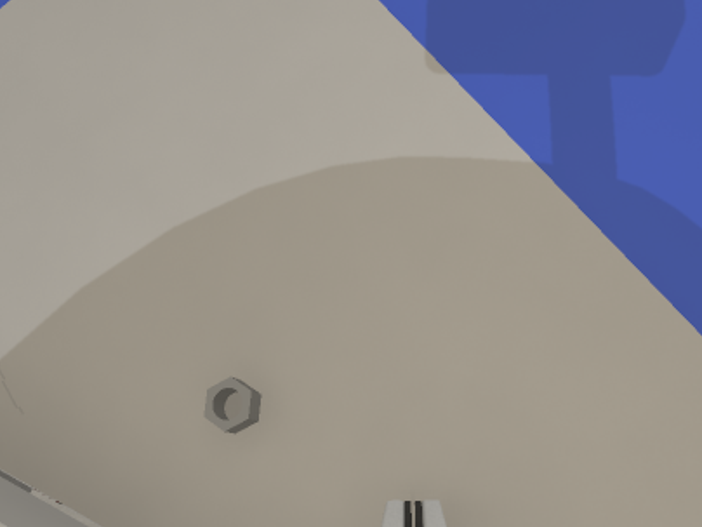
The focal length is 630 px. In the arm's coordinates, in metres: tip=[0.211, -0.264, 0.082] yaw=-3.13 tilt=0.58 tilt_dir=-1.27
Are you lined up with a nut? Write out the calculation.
Nut: pixel (219, 400)
Spot straight below the gripper: (416, 523)
Gap right in the image ~ -0.054 m
Gap up in the image ~ 0.033 m
Image right, in the arm's axes = (cos(yaw), sin(yaw)) = (cos(-3.13), sin(-3.13)) = (-1.000, -0.012)
Image up, in the arm's axes = (-sin(yaw), cos(yaw)) = (0.012, -1.000)
Move = gap right * image right + gap up * image up = -0.054 * (-1.000, -0.012) + 0.033 * (0.012, -1.000) = (0.054, -0.032) m
Goal = tip + move = (0.211, -0.264) + (0.054, -0.032) = (0.265, -0.296) m
Distance to move = sqrt(0.054**2 + (-0.032)**2) = 0.063 m
Lined up (within 0.02 m)? 0.063 >= 0.02, so no
